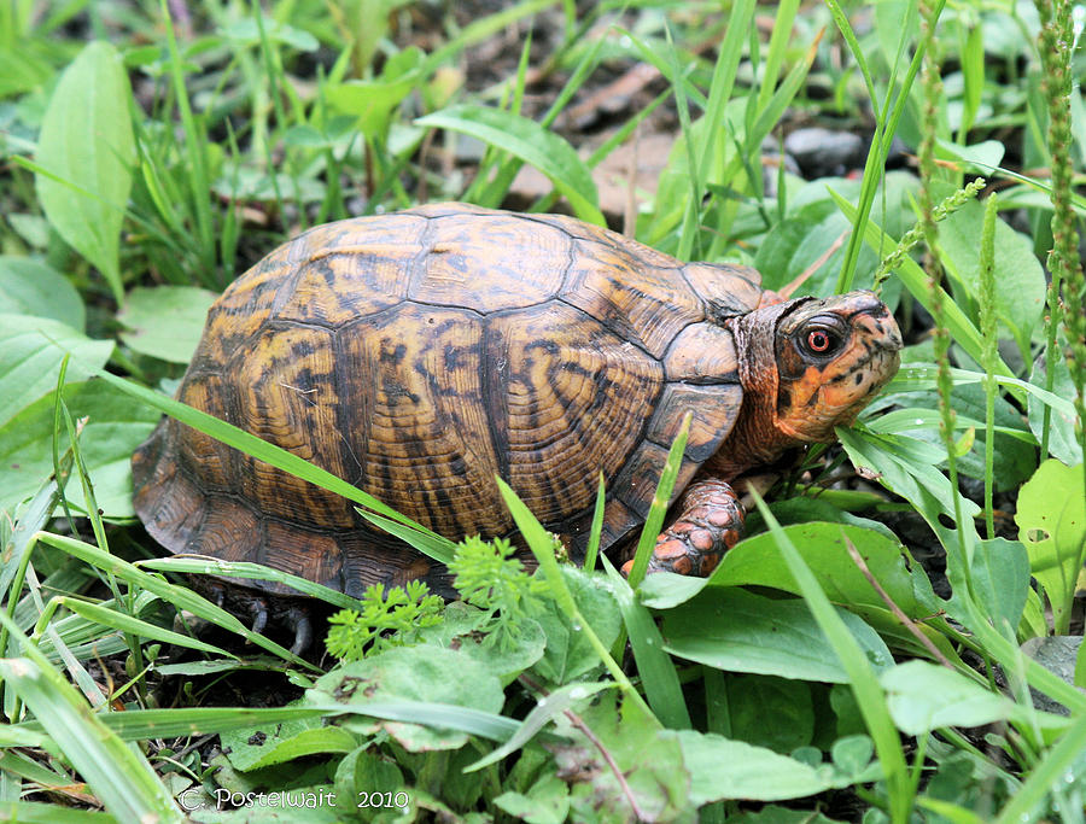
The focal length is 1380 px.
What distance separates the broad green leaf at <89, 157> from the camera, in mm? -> ~405mm
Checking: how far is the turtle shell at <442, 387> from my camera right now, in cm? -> ~30.5cm
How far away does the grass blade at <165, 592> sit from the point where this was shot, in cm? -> ~27.4cm
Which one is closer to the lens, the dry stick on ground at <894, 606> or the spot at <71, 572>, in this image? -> The dry stick on ground at <894, 606>
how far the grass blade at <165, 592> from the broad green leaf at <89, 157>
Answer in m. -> ~0.181m
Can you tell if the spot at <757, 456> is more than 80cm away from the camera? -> Nope
